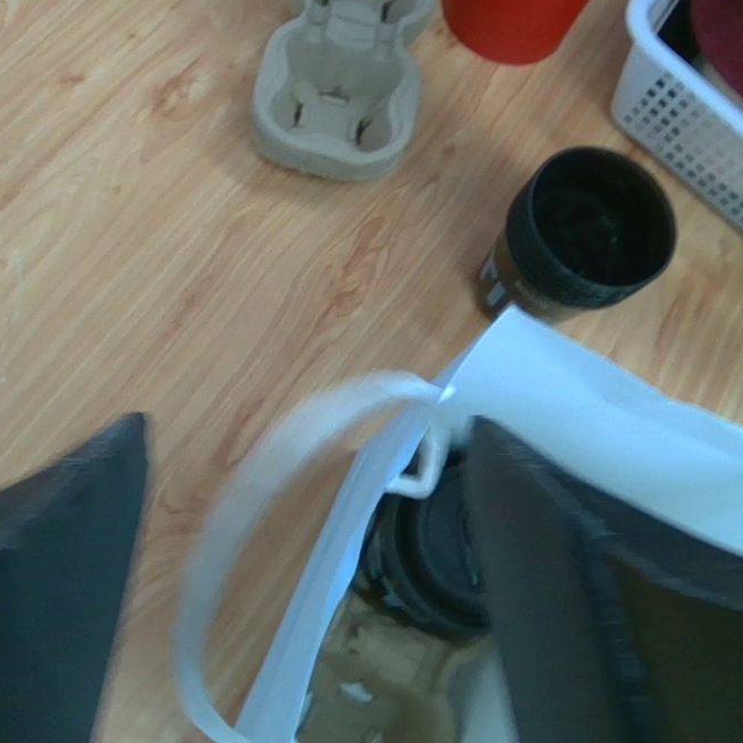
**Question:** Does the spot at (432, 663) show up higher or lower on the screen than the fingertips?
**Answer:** Lower.

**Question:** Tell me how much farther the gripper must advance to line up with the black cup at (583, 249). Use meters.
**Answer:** Approx. 0.268 meters.

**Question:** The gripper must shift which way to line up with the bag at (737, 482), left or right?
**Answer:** Right.

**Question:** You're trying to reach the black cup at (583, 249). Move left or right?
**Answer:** Right.

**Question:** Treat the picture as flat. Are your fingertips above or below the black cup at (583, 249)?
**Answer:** Below.

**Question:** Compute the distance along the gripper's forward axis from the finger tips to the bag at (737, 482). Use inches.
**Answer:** Approx. 1.8 inches.

